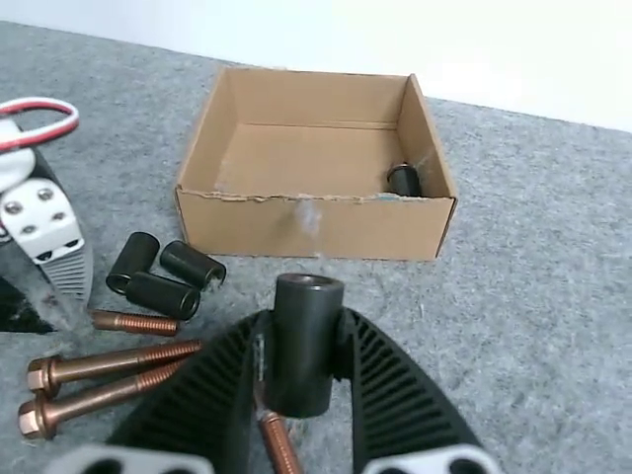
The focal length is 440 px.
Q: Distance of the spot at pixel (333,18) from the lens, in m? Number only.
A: 0.42
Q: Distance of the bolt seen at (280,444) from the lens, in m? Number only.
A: 0.19
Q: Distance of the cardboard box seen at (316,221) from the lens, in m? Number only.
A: 0.25
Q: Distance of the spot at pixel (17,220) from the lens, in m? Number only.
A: 0.17
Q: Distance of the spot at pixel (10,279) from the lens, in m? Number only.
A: 0.25
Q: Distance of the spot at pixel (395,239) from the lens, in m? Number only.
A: 0.26
